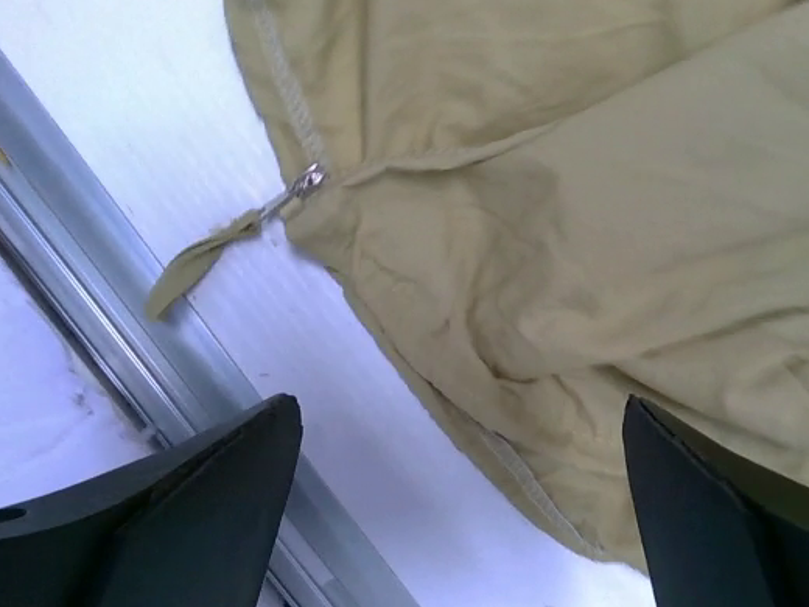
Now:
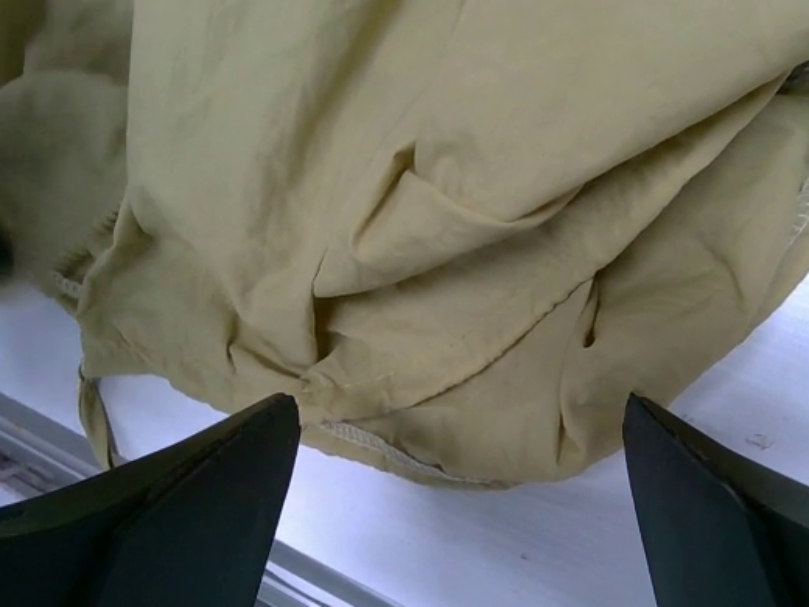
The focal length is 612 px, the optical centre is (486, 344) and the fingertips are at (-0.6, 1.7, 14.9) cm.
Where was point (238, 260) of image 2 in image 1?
[578, 293]
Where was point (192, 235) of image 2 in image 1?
[559, 245]
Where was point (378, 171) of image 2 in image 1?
[779, 357]
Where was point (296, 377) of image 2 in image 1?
[495, 376]
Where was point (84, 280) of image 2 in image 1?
[384, 163]
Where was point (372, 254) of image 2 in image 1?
[739, 405]
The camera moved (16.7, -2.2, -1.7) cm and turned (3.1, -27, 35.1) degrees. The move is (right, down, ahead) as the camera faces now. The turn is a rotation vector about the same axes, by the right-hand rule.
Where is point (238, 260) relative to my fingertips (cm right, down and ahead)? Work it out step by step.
Same point in image 1: (578, 293)
Lens distortion: small
Corrected for the turn = (578, 293) rotated by (-3.1, 27, -35.1) degrees = (850, 169)
Disparity in x = 850 - 238 = 612 px
Pixels from centre = 850 - 486 = 364 px
Depth = (focal length × move right - pixels from centre × move ahead) / disparity = (612 × 16.7 - 364 × (-1.7)) / 612 = (10220.4 - (-618.8)) / 612 = 10839.2 / 612 = 17.7 cm
Right of the camera = (x - centre x) × depth / focal length = (238 - 486) × 17.7 / 612 = -7.2 cm
Down from the camera = (y - centre y) × depth / focal length = (260 - 344) × 17.7 / 612 = -2.4 cm
Offset = (right, down, depth) - fingertips = (-7.2, -2.4, 17.7) - (-0.6, 1.7, 14.9) = (-6.6, -4.1, 2.8) cm
Would the fingertips close on that exact spot? no
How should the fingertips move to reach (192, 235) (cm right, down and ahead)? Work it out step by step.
Same point in image 1: (559, 245)
Lens distortion: small
Corrected for the turn = (559, 245) rotated by (-3.1, 27, -35.1) degrees = (793, 142)
Disparity in x = 793 - 192 = 601 px
Pixels from centre = 793 - 486 = 307 px
Depth = (focal length × move right - pixels from centre × move ahead) / disparity = (612 × 16.7 - 307 × (-1.7)) / 601 = (10220.4 - (-521.9)) / 601 = 10742.3 / 601 = 17.9 cm
Right of the camera = (x - centre x) × depth / focal length = (192 - 486) × 17.9 / 612 = -8.6 cm
Down from the camera = (y - centre y) × depth / focal length = (235 - 344) × 17.9 / 612 = -3.2 cm
Offset = (right, down, depth) - fingertips = (-8.6, -3.2, 17.9) - (-0.6, 1.7, 14.9) = (-8.0, -4.9, 3.0) cm
Would the fingertips close on that exact spot? no
